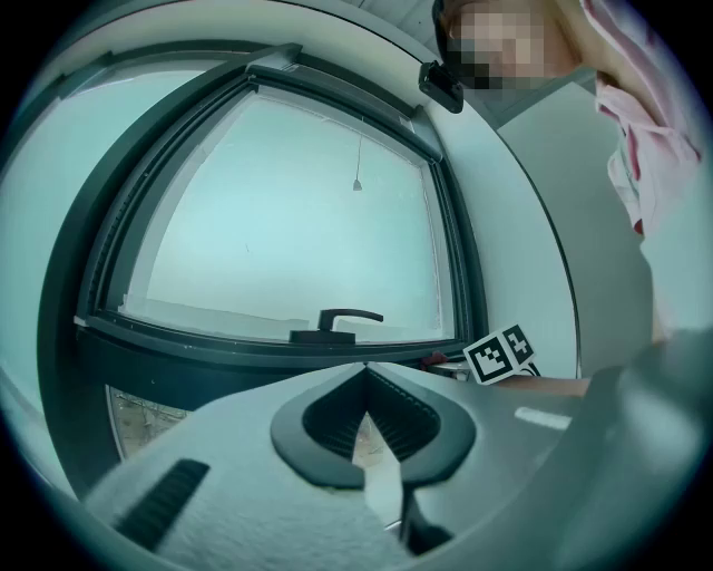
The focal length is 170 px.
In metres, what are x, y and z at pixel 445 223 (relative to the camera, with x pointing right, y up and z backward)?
(0.306, 0.216, -0.550)

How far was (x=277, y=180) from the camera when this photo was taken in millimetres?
339

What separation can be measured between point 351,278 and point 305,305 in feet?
0.389

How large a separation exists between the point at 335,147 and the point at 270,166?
9.40 inches

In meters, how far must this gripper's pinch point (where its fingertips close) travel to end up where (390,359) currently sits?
0.206

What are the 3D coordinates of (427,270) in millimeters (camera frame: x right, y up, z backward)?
(218, 43, -523)

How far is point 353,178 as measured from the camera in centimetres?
45.5

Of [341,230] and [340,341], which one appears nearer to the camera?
[340,341]

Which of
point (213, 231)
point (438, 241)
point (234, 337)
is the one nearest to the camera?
point (234, 337)

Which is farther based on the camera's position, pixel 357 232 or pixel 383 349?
pixel 357 232

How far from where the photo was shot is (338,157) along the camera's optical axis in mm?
446

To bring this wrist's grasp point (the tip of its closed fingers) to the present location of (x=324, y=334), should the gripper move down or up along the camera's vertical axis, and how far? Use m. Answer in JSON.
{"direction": "down", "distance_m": 0.034}

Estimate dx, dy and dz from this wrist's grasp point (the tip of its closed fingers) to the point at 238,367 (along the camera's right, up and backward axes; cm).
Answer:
(-16.9, -5.8, -7.3)

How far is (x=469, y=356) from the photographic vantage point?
8.61 inches

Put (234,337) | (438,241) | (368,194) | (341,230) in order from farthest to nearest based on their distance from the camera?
(438,241) → (368,194) → (341,230) → (234,337)

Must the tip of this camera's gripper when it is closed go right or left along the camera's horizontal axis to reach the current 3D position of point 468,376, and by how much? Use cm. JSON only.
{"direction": "right", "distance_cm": 16.5}

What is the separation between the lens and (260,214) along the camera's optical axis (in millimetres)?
306

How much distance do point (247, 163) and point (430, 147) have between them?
704 mm

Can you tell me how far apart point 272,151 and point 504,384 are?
0.676 metres

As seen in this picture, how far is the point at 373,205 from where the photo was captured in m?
0.467

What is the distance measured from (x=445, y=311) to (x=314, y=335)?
41.5cm

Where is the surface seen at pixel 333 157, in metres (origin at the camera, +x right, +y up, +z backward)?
(-0.079, 0.381, -0.438)

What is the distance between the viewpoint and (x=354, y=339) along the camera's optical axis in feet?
1.005

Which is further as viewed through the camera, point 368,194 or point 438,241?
point 438,241

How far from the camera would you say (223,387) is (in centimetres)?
16.6

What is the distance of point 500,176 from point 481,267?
1.139 feet

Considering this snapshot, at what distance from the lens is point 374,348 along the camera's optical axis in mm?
296
